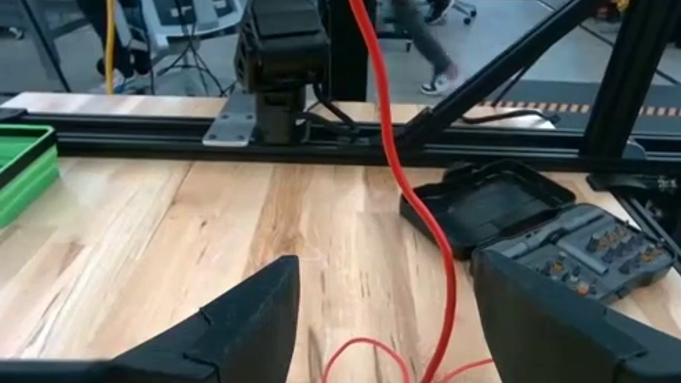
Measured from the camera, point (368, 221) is 41.9 cm away.
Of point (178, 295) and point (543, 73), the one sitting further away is point (543, 73).
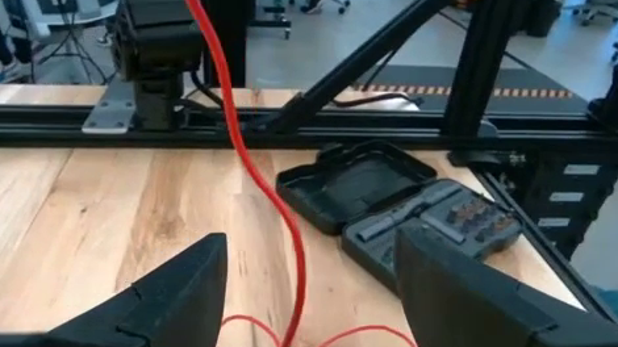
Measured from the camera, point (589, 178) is 58.3 cm away.
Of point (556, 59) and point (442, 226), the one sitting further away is point (556, 59).
